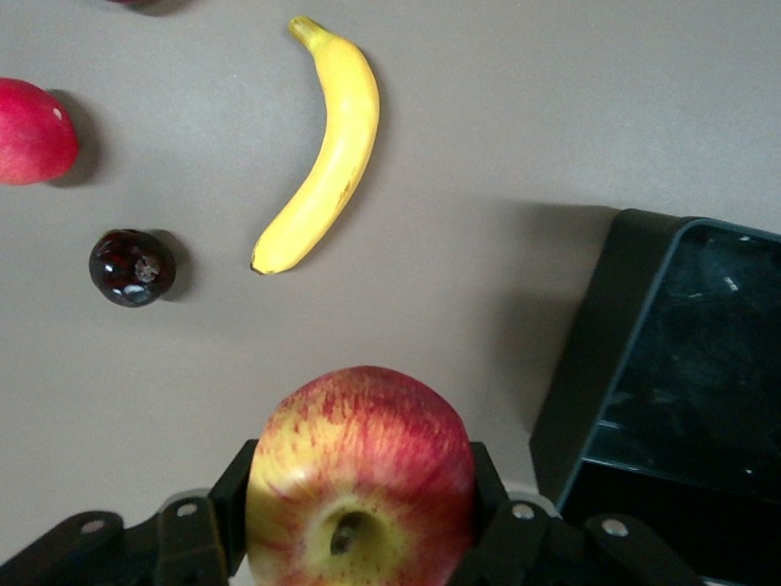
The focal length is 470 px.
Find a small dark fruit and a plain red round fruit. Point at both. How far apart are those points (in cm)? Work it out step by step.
Small dark fruit: at (132, 266), depth ≈ 35.6 cm
Plain red round fruit: at (32, 128), depth ≈ 32.9 cm
Offset across the image ≈ 11.0 cm
Depth offset = 35.6 − 32.9 = 2.7 cm
Total distance = √(offset across the image² + depth offset²) = √(11.0² + 2.7²) = 11.3 cm
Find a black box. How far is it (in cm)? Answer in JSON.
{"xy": [609, 354], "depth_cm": 29.4}
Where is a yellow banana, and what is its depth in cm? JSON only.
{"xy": [325, 147], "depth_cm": 33.6}
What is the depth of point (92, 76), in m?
0.37
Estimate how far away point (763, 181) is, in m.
0.36
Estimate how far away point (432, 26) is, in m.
0.34
